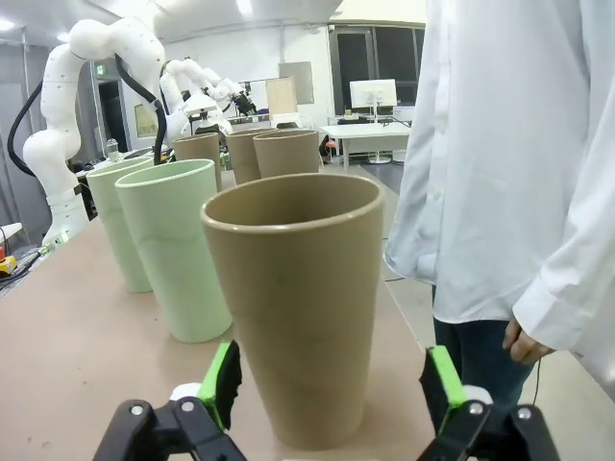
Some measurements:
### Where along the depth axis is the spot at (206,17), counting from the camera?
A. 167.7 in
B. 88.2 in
A.

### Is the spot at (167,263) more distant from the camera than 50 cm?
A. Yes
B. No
B.

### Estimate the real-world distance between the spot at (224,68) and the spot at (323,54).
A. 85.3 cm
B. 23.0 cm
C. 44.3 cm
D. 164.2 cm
D.

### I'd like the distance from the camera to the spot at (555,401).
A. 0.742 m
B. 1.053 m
B.

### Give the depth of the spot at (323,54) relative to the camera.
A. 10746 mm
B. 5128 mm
B.

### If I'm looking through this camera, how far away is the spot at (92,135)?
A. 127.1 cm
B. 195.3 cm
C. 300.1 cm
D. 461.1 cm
D.

